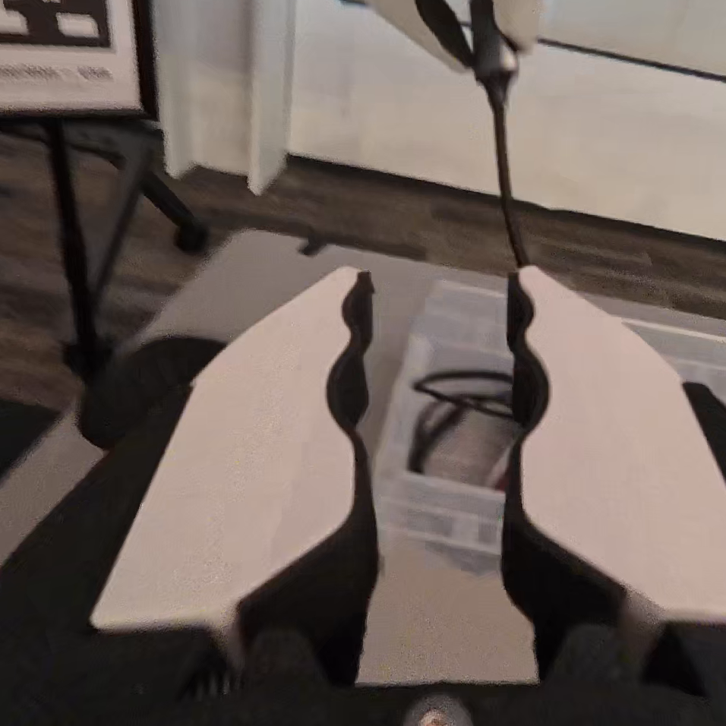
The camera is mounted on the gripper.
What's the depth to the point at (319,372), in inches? 3.9 in
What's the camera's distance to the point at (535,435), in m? 0.083 m
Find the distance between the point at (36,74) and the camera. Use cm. 79.2 cm
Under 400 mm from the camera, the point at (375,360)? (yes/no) no
